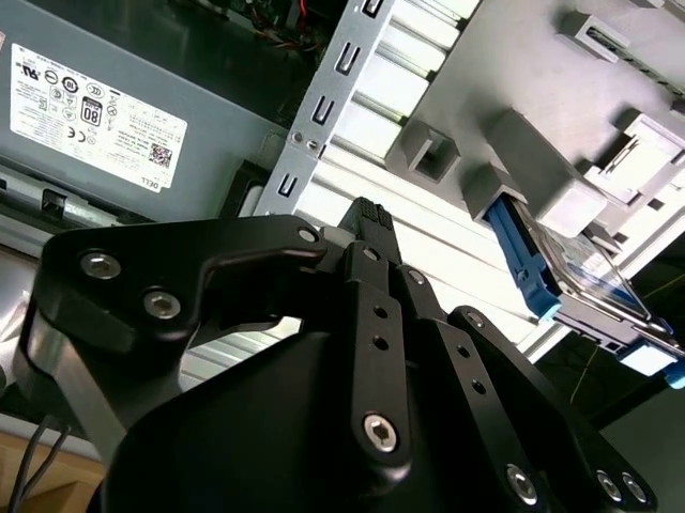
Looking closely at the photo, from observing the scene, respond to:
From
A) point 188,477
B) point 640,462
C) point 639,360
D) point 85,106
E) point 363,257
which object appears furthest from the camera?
point 640,462

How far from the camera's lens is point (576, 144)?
1.114ft

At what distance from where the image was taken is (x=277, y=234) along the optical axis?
110 millimetres

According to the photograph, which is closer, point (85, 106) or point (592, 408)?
point (85, 106)

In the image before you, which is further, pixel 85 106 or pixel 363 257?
pixel 85 106

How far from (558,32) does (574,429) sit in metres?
0.304

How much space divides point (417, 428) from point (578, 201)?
0.185m

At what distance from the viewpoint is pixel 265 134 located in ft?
0.636

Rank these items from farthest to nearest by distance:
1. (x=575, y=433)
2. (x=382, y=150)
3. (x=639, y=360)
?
(x=382, y=150)
(x=639, y=360)
(x=575, y=433)

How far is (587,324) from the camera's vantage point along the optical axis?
0.820 ft

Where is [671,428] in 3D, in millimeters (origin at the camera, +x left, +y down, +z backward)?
(-1215, 639, -1541)

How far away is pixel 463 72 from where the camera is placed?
1.038ft

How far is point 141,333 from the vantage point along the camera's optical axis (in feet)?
0.219

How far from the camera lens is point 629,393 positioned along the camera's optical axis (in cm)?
167.4

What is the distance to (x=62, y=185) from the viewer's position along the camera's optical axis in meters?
0.214

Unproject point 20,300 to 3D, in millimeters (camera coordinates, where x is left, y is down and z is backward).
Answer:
(327, 47, -428)

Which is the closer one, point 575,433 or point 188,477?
point 188,477

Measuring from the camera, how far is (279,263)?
10.6 cm

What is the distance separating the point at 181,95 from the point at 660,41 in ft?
1.061

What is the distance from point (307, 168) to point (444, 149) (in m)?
0.179

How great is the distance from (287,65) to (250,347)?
0.311 metres

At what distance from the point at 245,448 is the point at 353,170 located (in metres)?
0.327

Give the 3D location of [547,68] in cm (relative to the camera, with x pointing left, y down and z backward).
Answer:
(-15.3, -13.8, -31.1)
